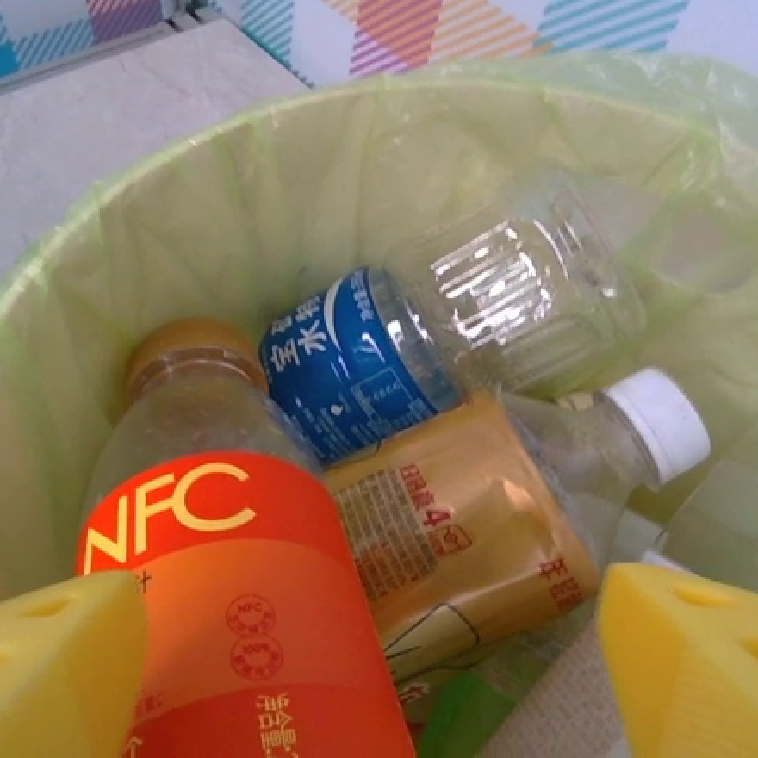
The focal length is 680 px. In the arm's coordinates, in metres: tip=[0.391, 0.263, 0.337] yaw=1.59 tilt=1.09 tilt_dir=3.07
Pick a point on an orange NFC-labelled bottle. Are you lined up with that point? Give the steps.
Orange NFC-labelled bottle: at (231, 603)
Spot straight below the gripper: (346, 639)
Gap right in the image ≈ -0.019 m
Gap up in the image ≈ 0.004 m
Image right, in the arm's axes = (cos(yaw), sin(yaw)) = (cos(1.59), sin(1.59)) = (-0.019, 1.000)
Image up, in the arm's axes = (-sin(yaw), cos(yaw)) = (-1.000, -0.019)
Move = gap right · image right + gap up · image up = -0.019 · (-0.019, 1.000) + 0.004 · (-1.000, -0.019) = (-0.004, -0.019) m
Target = tip + move = (0.391, 0.263) + (-0.004, -0.019) = (0.387, 0.244) m
Distance to move = √((-0.004)² + (-0.019)²) = 0.019 m
Lined up (within 0.02 m)? 0.019 < 0.02, so yes
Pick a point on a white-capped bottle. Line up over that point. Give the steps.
White-capped bottle: at (660, 422)
Spot straight below the gripper: (346, 639)
Gap right in the image ≈ 0.087 m
Gap up in the image ≈ 0.060 m
Image right, in the arm's axes = (cos(yaw), sin(yaw)) = (cos(1.59), sin(1.59)) = (-0.019, 1.000)
Image up, in the arm's axes = (-sin(yaw), cos(yaw)) = (-1.000, -0.019)
Move = gap right · image right + gap up · image up = 0.087 · (-0.019, 1.000) + 0.060 · (-1.000, -0.019) = (-0.062, 0.086) m
Target = tip + move = (0.391, 0.263) + (-0.062, 0.086) = (0.329, 0.349) m
Distance to move = √((-0.062)² + 0.086²) = 0.106 m
Already lined up (within 0.02 m)? 0.106 ≥ 0.02, so no
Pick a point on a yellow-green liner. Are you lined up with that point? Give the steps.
Yellow-green liner: at (74, 329)
Spot straight below the gripper: (346, 639)
Gap right in the image ≈ -0.062 m
Gap up in the image ≈ 0.069 m
Image right, in the arm's axes = (cos(yaw), sin(yaw)) = (cos(1.59), sin(1.59)) = (-0.019, 1.000)
Image up, in the arm's axes = (-sin(yaw), cos(yaw)) = (-1.000, -0.019)
Move = gap right · image right + gap up · image up = -0.062 · (-0.019, 1.000) + 0.069 · (-1.000, -0.019) = (-0.068, -0.063) m
Target = tip + move = (0.391, 0.263) + (-0.068, -0.063) = (0.323, 0.200) m
Distance to move = √((-0.068)² + (-0.063)²) = 0.093 m
Lined up (within 0.02 m)? 0.093 ≥ 0.02, so no
